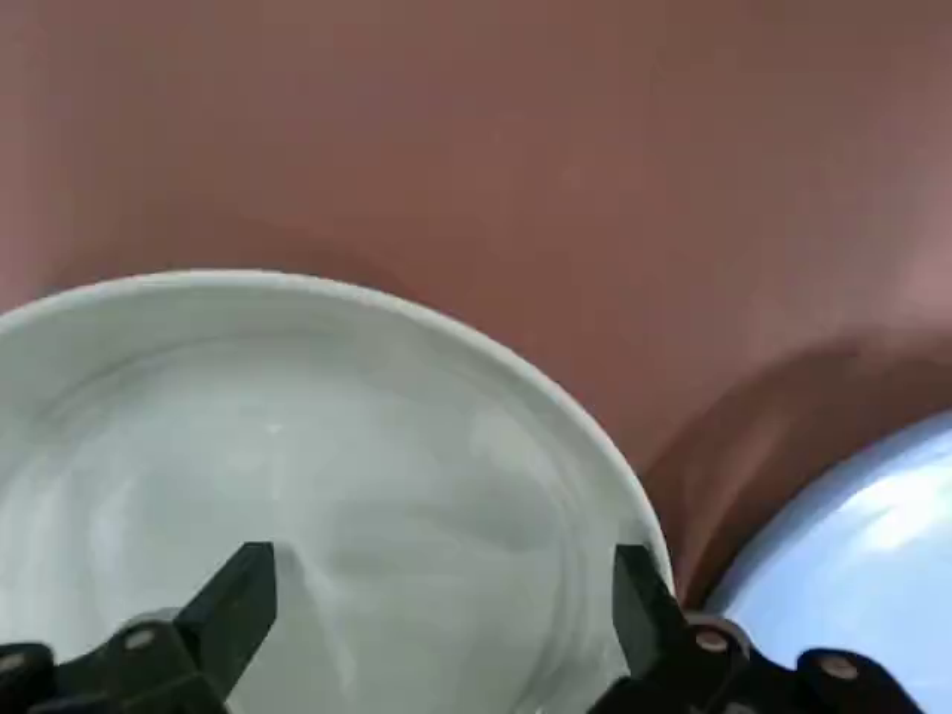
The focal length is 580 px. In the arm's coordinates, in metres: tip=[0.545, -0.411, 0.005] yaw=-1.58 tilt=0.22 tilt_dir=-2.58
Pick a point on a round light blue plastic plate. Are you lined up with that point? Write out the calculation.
Round light blue plastic plate: pixel (863, 551)
Spot straight below the gripper: (448, 552)
Error right in the image ≈ 0.119 m
Error up in the image ≈ -0.007 m
Image right, in the arm's axes = (cos(yaw), sin(yaw)) = (cos(-1.58), sin(-1.58)) = (-0.009, -1.000)
Image up, in the arm's axes = (-sin(yaw), cos(yaw)) = (1.000, -0.009)
Move = error right × image right + error up × image up = 0.119 × (-0.009, -1.000) + (-0.007) × (1.000, -0.009) = (-0.008, -0.119) m
New position = tip + move = (0.545, -0.411) + (-0.008, -0.119) = (0.537, -0.530) m
Distance to move = √((-0.008)² + (-0.119)²) = 0.119 m
Lined up (within 0.02 m)? 0.119 ≥ 0.02, so no
